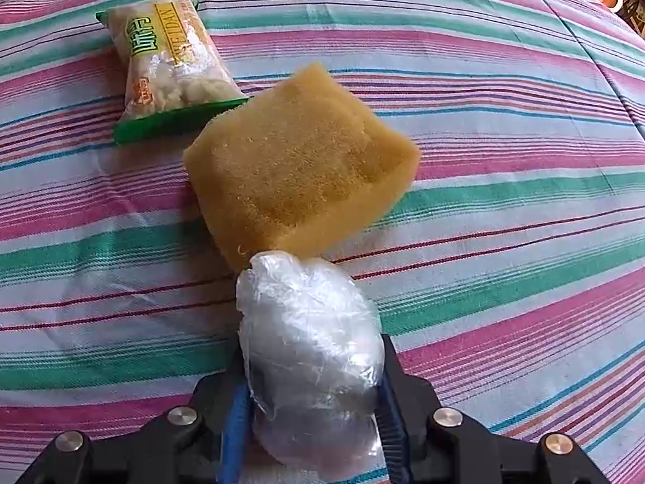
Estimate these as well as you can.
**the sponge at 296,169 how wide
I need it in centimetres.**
6.8 cm.

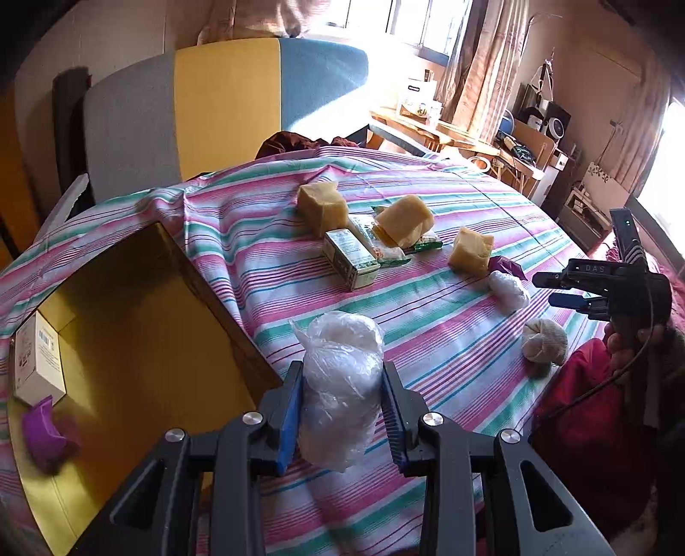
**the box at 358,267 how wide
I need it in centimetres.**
4.0 cm.

